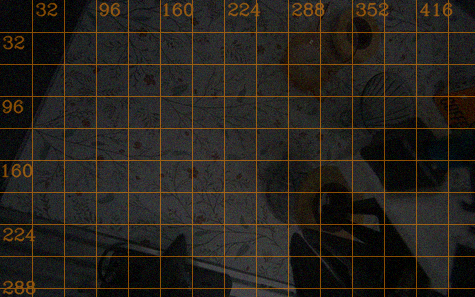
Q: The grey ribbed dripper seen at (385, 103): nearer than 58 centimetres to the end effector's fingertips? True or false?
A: True
